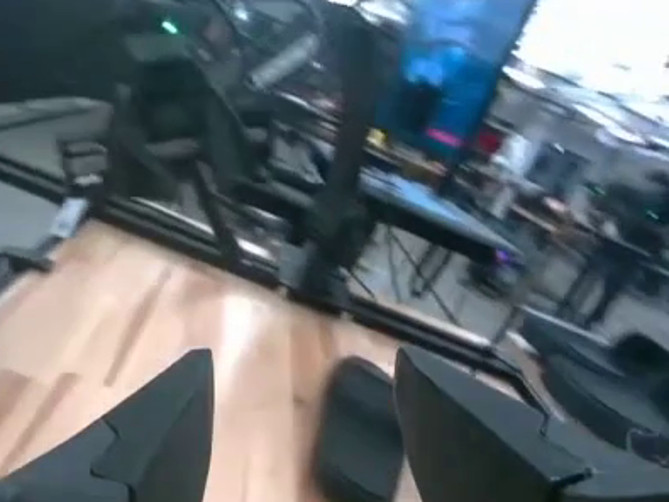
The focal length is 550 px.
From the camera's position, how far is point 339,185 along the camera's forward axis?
805 millimetres

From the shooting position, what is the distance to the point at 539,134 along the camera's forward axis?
167.32 inches

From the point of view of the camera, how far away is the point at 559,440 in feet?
0.239

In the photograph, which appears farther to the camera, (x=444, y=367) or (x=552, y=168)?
(x=552, y=168)

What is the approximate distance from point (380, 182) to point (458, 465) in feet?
4.592

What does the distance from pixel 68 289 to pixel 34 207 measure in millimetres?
237

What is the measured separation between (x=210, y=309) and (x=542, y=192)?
13.289 feet

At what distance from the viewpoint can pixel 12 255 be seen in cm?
58.8

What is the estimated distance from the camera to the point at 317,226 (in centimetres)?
85.1

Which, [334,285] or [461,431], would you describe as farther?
[334,285]

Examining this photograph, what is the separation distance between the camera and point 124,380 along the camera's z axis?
1.612ft

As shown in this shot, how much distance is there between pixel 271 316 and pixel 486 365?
0.396 metres

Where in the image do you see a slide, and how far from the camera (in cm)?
(363, 433), 54.9 cm

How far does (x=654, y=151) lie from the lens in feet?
13.842

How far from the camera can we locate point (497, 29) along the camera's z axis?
1.153 metres

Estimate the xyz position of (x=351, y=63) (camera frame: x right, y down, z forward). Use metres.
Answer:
(0.018, -0.227, 0.691)

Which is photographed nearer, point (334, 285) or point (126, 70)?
point (126, 70)

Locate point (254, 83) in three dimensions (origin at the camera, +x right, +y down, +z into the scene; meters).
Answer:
(-0.083, -0.171, 0.570)
